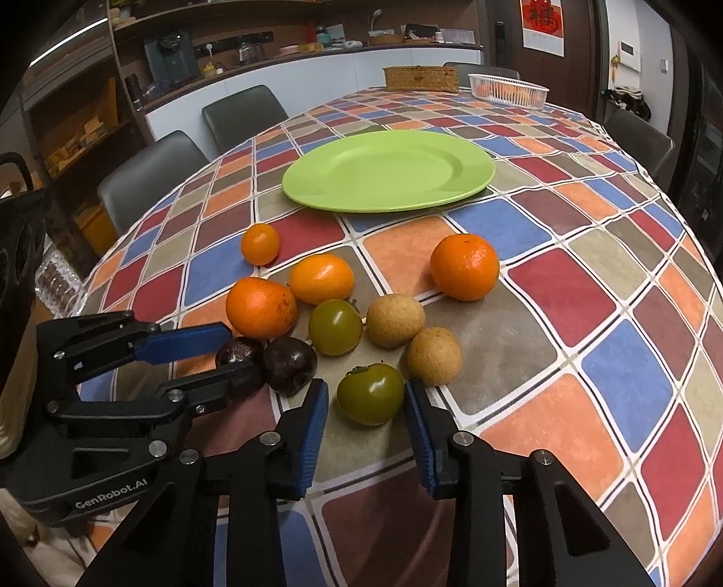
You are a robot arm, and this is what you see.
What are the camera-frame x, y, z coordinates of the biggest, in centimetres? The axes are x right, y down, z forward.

(-5.2, -0.1, 13.3)

